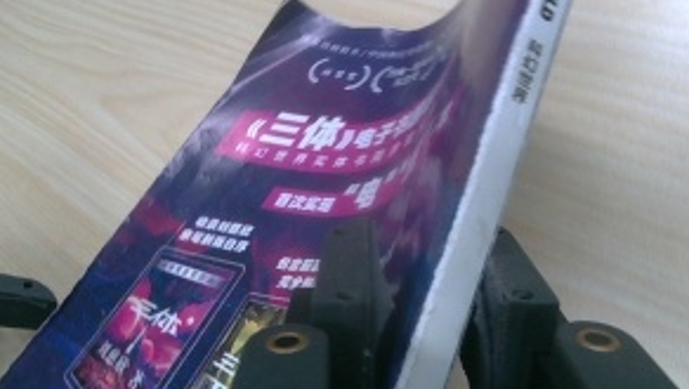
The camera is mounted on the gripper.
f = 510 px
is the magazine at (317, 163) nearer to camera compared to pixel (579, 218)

no

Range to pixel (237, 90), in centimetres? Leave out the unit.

25

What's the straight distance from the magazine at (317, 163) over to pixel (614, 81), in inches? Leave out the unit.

5

